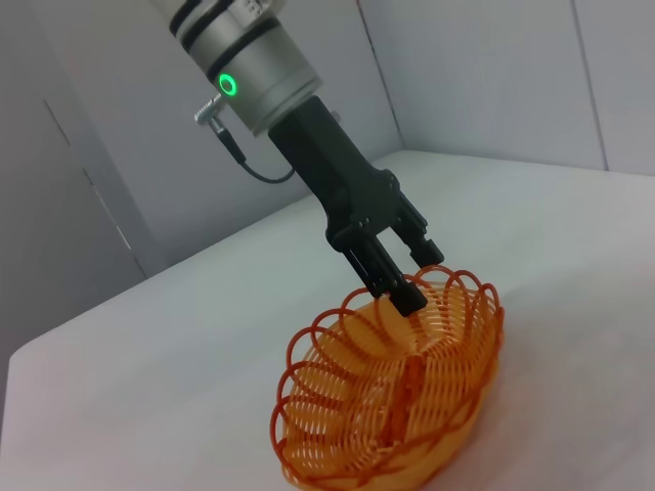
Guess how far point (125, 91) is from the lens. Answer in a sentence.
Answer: The range from the camera to point (125, 91) is 830 mm.
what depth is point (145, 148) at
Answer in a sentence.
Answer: Looking through the camera, point (145, 148) is about 854 mm away.
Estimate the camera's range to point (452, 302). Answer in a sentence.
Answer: Judging by eye, point (452, 302) is 427 mm from the camera.
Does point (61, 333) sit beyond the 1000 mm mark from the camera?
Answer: No
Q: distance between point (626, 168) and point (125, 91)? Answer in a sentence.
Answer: From point (626, 168) to point (125, 91) it is 617 mm.
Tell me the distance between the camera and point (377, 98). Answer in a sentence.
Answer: From the viewpoint of this photo, point (377, 98) is 965 mm away.
